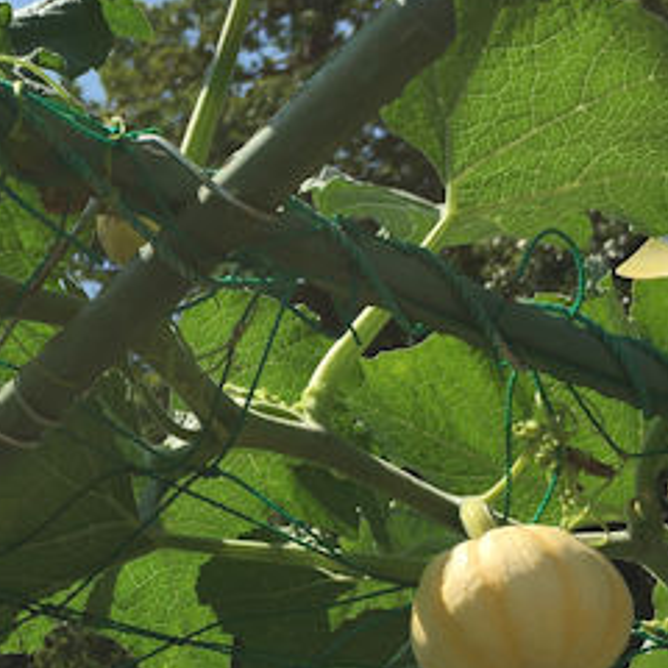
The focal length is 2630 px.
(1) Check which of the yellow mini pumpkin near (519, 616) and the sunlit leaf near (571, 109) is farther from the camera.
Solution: The sunlit leaf.
